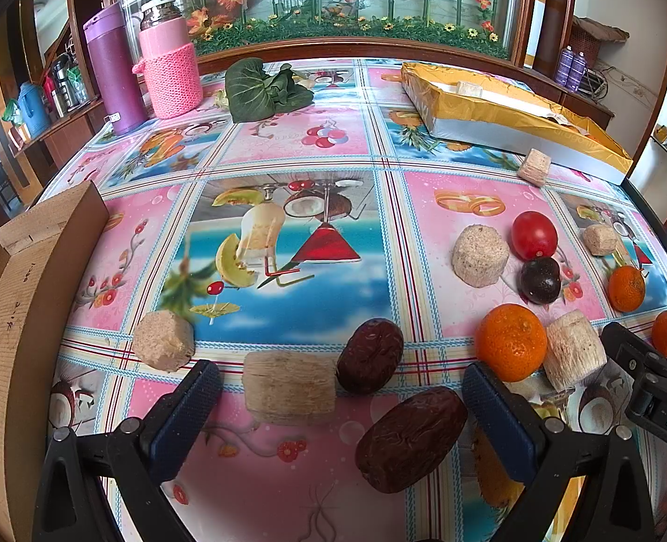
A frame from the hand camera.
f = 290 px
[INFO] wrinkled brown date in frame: yes
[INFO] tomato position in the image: 534,235
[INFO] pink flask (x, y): 169,64
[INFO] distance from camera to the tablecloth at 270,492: 82 mm
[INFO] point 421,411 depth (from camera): 83 mm
